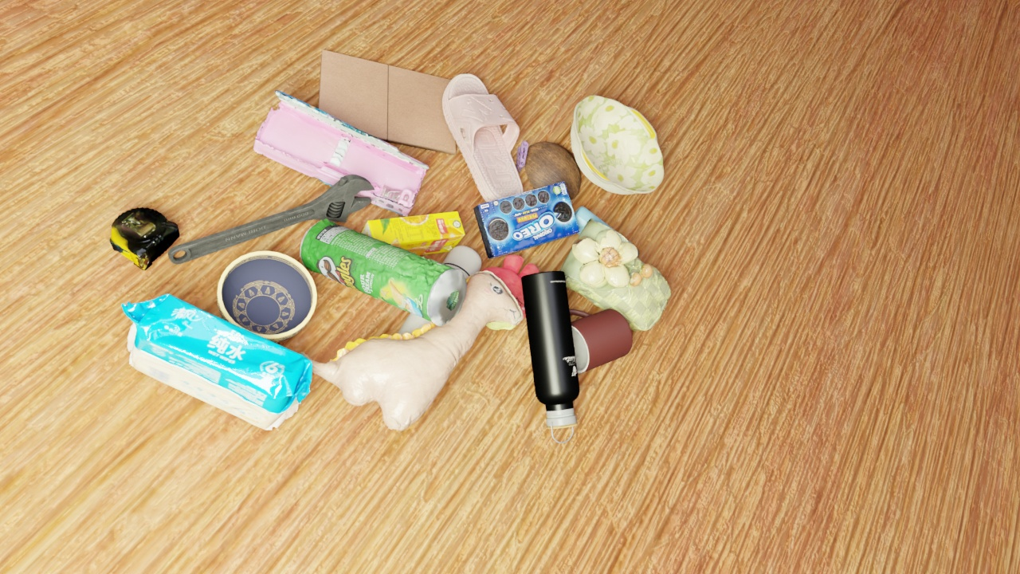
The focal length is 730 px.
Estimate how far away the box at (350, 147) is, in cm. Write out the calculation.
Edge pixels: (263, 121), (418, 192)
Actual span: about 23.4 cm
Span in pixels = sqrt((418 - 263)^2 + (192 - 121)^2) = 170 px
Depth = focal length * actual span / span in pixels = 730 * 23.4 / 170 = 100.5 cm
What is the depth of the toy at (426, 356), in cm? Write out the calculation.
Edge pixels: (347, 401), (521, 306)
Actual span: about 24.4 cm
Span in pixels = sqrt((521 - 347)^2 + (401 - 306)^2) = 198 px
Depth = focal length * actual span / span in pixels = 730 * 24.4 / 198 = 90.0 cm
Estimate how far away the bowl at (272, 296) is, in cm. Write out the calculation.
Edge pixels: (216, 296), (317, 296)
Actual span: about 12.2 cm
Span in pixels = 317 - 216 = 101 px
Depth = focal length * actual span / span in pixels = 730 * 12.2 / 101 = 88.2 cm
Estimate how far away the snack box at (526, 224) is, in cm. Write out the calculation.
Edge pixels: (481, 232), (572, 206)
Actual span: about 14.2 cm
Span in pixels = sqrt((572 - 481)^2 + (232 - 206)^2) = 95 px
Depth = focal length * actual span / span in pixels = 730 * 14.2 / 95 = 109.1 cm
